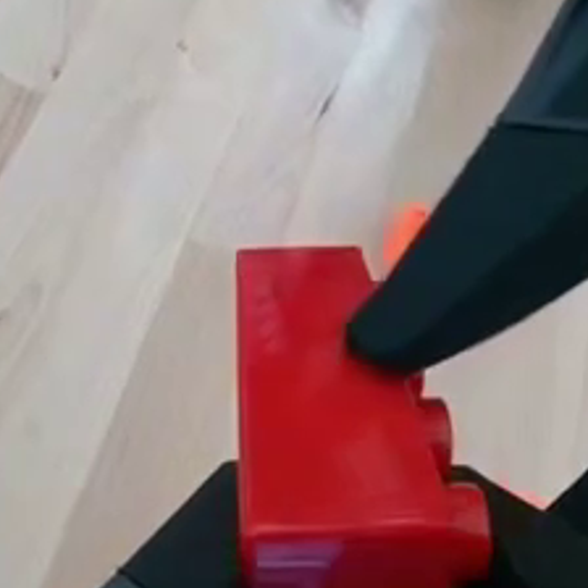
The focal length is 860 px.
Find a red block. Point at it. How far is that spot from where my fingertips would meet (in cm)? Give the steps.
Where the fingertips would meet: at (337, 514), depth ≈ 10.9 cm
Red block: at (366, 536), depth ≈ 8.0 cm
Ahead = object depth − fingertip depth = 8.0 − 10.9 = -2.9 cm
Right of the fingertips ≈ 0.0 cm
Down from the fingertips ≈ -0.3 cm
Distance = √(ahead² + right² + down²) = √((-2.9)² + 0.0² + (-0.3)²) = 2.9 cm
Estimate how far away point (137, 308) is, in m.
0.41
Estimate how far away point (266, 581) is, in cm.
8.1
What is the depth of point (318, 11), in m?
0.52
